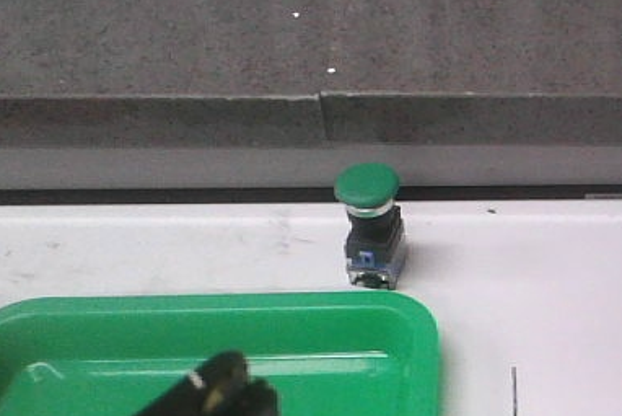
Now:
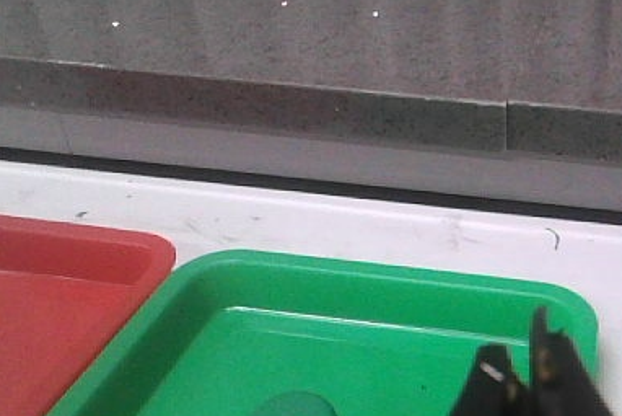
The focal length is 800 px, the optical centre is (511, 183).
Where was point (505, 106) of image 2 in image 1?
[318, 99]
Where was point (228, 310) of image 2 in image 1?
[31, 368]
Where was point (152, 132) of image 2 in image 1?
out of view
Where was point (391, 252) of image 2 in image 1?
[215, 266]
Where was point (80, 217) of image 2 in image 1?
out of view
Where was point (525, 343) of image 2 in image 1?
[366, 356]
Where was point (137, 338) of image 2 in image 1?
out of view
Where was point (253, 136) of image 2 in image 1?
[35, 152]
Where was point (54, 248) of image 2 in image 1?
out of view
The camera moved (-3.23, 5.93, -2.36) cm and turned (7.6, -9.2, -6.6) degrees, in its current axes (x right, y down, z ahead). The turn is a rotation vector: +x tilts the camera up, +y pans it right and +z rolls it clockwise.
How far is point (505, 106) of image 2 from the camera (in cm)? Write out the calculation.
Same point in image 1: (318, 99)
Lens distortion: small
With the camera's turn undone = (318, 99) rotated by (-7.6, 9.2, 6.6) degrees = (455, 192)
Disparity in y = 192 − 106 = 86 px
Pixels from centre = 192 − 183 = 9 px
Depth = (focal length × move down − pixels from centre × move ahead) / disparity = (800 × 5.93 − 9 × (-2.36)) / 86 = (4744 − (-21.24)) / 86 = 4765.24 / 86 = 55.4 cm
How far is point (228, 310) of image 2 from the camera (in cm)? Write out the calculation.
Same point in image 1: (31, 368)
Lens distortion: small
With the camera's turn undone = (31, 368) rotated by (-7.6, 9.2, 6.6) degrees = (156, 416)
Disparity in y = 416 − 310 = 106 px
Pixels from centre = 416 − 183 = 233 px
Depth = (focal length × move down − pixels from centre × move ahead) / disparity = (800 × 5.93 − 233 × (-2.36)) / 106 = (4744 − (-549.88)) / 106 = 5293.88 / 106 = 49.9 cm
